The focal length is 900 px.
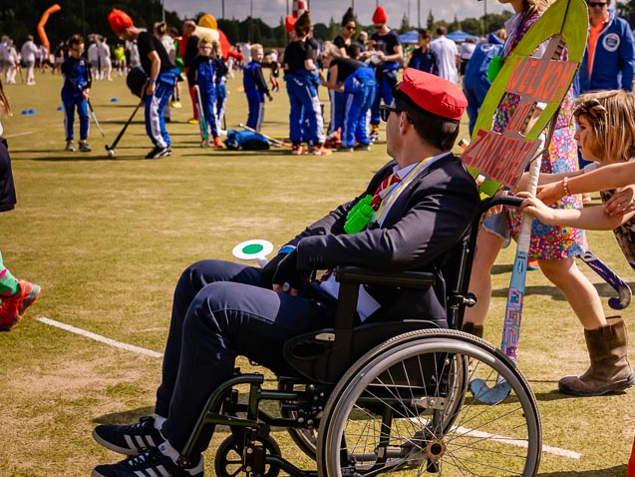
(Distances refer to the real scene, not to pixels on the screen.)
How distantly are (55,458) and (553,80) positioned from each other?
2533 mm

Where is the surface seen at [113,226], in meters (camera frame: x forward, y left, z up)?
(8.85, 1.94, 0.12)

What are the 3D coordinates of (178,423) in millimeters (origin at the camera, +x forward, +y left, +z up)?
(2954, 439, -592)

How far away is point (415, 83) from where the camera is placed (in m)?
3.05

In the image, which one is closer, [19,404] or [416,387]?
[416,387]

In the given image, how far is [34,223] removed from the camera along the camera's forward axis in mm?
9011

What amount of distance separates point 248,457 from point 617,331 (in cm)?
218

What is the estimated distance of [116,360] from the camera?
200 inches

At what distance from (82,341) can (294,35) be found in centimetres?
970

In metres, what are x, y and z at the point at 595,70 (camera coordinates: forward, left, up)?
(8.69, -2.77, 1.68)

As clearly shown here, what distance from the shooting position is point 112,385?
4.69 m

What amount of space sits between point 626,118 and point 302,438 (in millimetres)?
1874

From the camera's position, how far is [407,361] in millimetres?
2874

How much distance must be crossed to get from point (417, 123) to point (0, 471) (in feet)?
7.17

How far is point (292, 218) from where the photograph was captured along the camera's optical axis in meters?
9.15

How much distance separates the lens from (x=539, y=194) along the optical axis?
3.14 m

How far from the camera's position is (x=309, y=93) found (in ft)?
47.2

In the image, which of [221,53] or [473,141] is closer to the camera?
[473,141]

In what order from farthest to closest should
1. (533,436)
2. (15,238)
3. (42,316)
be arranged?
(15,238) → (42,316) → (533,436)

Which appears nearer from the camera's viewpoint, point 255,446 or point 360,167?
point 255,446

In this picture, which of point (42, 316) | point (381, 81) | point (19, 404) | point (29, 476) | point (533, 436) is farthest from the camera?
point (381, 81)

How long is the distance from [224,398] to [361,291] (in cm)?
57

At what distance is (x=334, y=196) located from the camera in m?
10.5
